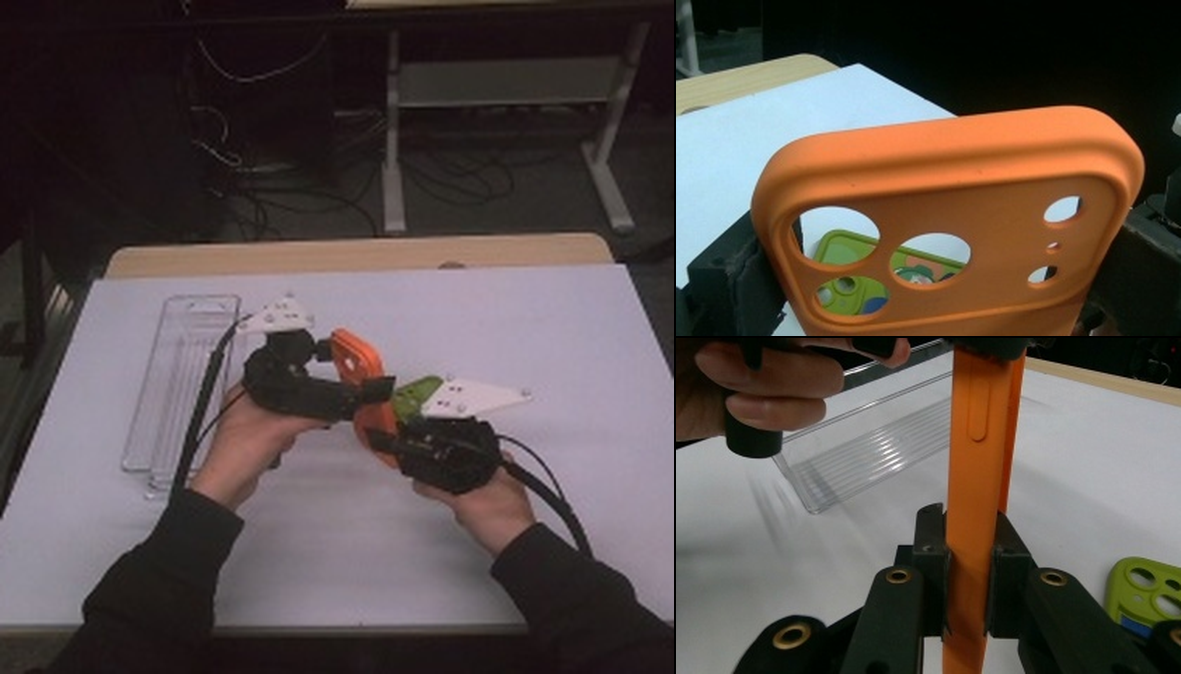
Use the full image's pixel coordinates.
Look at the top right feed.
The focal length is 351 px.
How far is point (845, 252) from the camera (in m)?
0.257
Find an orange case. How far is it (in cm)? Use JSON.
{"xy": [951, 183], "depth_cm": 6.1}
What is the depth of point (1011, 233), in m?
0.071
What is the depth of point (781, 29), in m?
1.406
